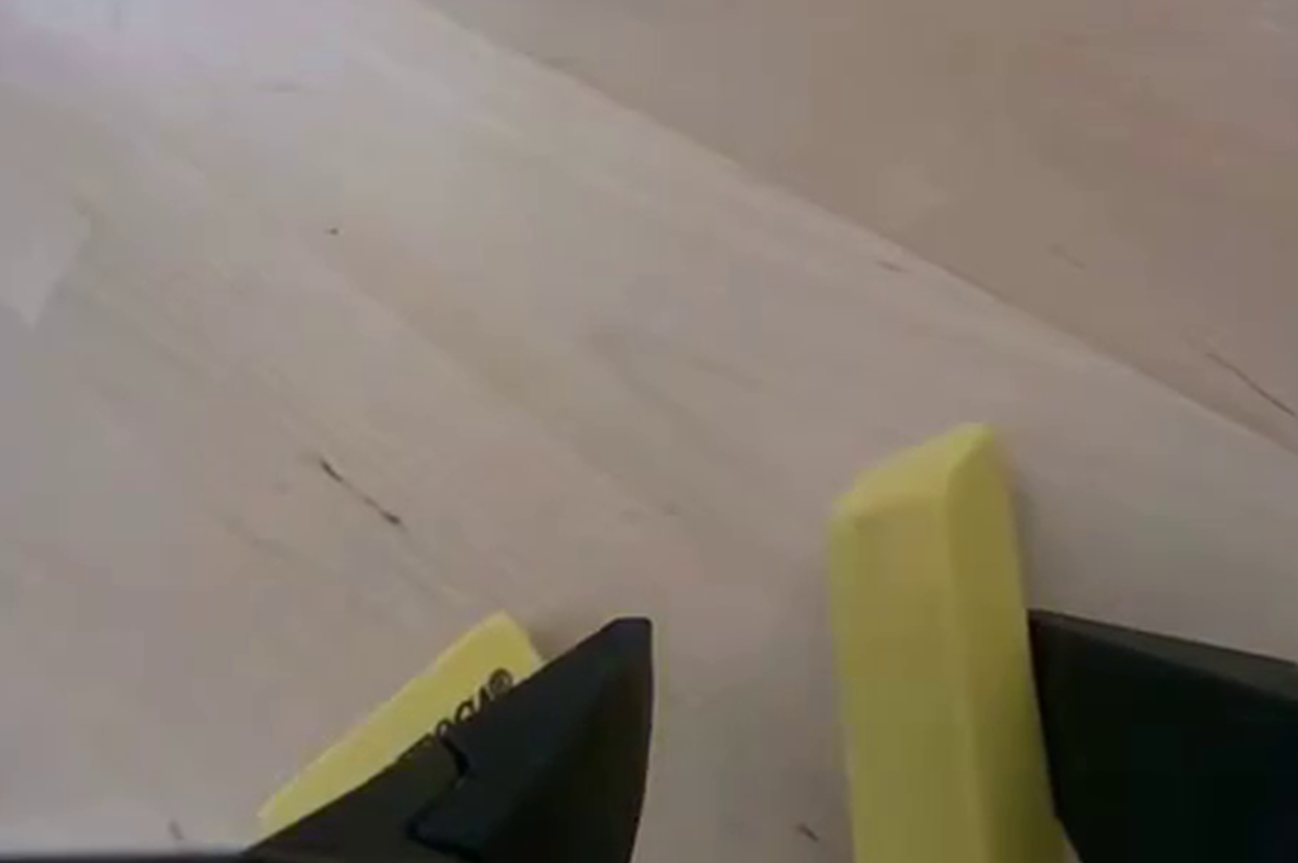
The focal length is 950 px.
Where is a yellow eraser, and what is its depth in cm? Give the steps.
Pixel: (957, 841)
Opposite edges: (846, 730), (1036, 713)
Apparent span = √((1036 − 846)² + (730 − 713)²) = 191 px
Real span ≈ 1.9 cm
Distance from the camera = focal length × real span ÷ apparent span = 950 × 1.9 ÷ 191 = 9.5 cm
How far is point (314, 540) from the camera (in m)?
0.13
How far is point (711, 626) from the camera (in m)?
0.11
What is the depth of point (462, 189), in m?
0.13
